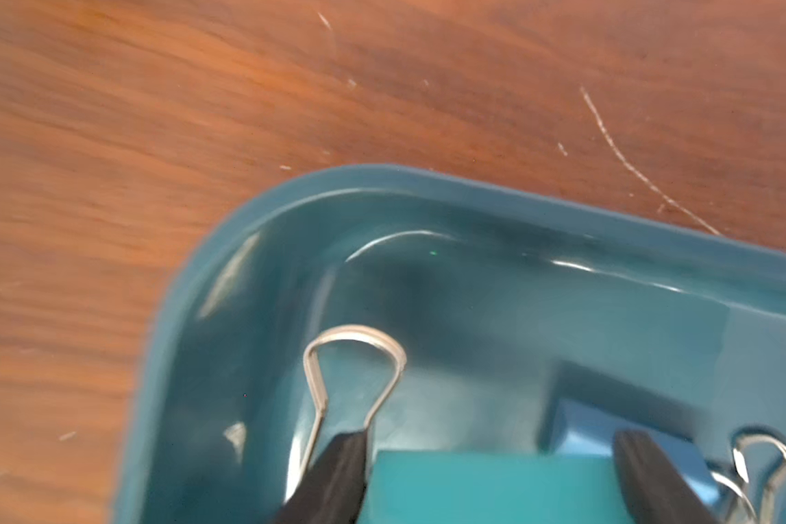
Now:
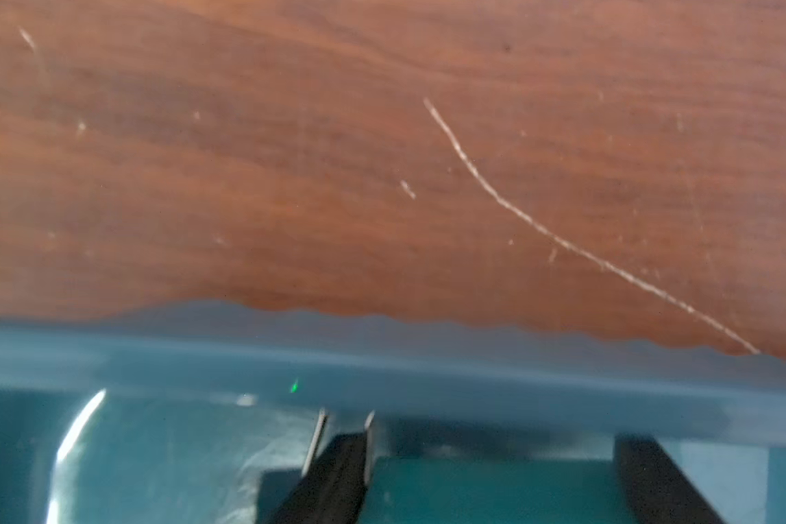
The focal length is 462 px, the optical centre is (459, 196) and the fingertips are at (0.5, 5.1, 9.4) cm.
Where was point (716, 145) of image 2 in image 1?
out of view
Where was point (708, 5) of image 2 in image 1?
out of view
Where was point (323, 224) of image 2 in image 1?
[501, 166]
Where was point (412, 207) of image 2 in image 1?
[564, 162]
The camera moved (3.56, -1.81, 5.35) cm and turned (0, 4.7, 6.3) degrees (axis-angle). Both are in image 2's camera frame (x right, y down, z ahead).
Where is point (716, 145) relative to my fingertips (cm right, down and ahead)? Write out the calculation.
Same point in image 1: out of view, so can't triangulate
Depth: about 12.6 cm
Right of the camera = (x - centre x) * depth / focal length = (716 - 459) * 12.6 / 462 = 7.0 cm
Down from the camera = (y - centre y) * depth / focal length = (145 - 196) * 12.6 / 462 = -1.4 cm
Offset = (right, down, depth) - fingertips = (7.0, -1.4, 12.6) - (0.5, 5.1, 9.4) = (6.5, -6.5, 3.2) cm
If I closed now, would that point be between the fingertips? no
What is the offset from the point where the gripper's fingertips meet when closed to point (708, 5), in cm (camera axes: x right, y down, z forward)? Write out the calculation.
Same point in image 1: out of view, so can't triangulate
Depth: about 12.7 cm
Right of the camera: about 6.8 cm
Down from the camera: about -4.9 cm
Offset = (right, down, depth) - fingertips = (6.8, -4.9, 12.7) - (0.5, 5.1, 9.4) = (6.3, -10.0, 3.3) cm
If I closed now, would that point be between the fingertips? no
